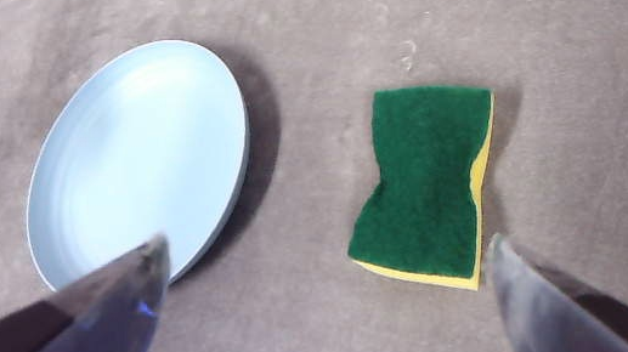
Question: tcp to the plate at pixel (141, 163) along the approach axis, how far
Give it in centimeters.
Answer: 26.9 centimeters

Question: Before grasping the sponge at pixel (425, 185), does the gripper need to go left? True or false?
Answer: false

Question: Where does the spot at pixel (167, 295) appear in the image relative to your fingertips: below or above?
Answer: below

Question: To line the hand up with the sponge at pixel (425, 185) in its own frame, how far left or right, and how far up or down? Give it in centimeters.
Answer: right 4.9 centimeters, down 4.8 centimeters

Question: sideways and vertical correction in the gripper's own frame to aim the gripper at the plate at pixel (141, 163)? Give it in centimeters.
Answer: left 14.4 centimeters, down 9.1 centimeters

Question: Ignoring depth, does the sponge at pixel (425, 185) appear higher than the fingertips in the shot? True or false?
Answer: true

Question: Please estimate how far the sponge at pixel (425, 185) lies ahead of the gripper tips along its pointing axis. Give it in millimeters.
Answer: 138 millimeters

